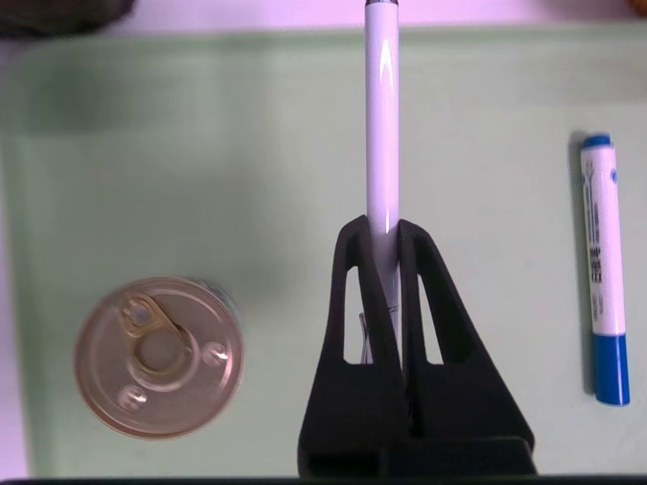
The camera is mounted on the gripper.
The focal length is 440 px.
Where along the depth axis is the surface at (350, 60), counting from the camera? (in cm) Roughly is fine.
roughly 23 cm

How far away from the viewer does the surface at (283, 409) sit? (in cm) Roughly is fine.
roughly 22 cm

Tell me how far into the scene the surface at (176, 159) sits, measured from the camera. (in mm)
roughly 220 mm

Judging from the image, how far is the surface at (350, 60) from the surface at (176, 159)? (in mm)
roughly 103 mm

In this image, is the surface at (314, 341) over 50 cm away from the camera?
no

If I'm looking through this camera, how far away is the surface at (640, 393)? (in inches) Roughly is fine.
roughly 9 in

